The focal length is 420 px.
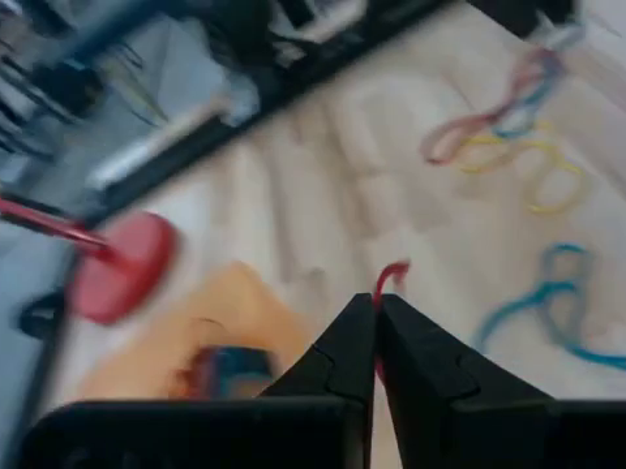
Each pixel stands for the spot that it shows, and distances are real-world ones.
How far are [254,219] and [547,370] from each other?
1.038 ft

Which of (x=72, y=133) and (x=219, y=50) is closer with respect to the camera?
(x=219, y=50)

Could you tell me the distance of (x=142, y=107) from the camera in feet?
11.099

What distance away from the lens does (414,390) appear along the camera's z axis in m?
0.073

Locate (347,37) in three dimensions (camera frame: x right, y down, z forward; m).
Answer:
(0.045, -0.251, 0.535)

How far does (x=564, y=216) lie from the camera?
0.279 metres

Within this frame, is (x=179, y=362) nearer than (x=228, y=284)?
No

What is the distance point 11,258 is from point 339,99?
11.033ft

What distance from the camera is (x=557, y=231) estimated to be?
10.87 inches

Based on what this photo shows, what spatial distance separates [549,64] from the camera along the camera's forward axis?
36.1 cm

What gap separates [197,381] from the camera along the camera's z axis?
345 millimetres

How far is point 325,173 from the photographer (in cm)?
44.2

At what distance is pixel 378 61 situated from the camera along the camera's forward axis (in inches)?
19.91

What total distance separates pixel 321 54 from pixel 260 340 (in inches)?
14.93

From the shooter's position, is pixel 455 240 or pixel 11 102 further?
pixel 11 102

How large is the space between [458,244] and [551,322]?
0.287ft

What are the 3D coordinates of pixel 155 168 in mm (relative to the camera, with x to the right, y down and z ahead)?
(-227, -96, 629)

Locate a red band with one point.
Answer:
[391,271]
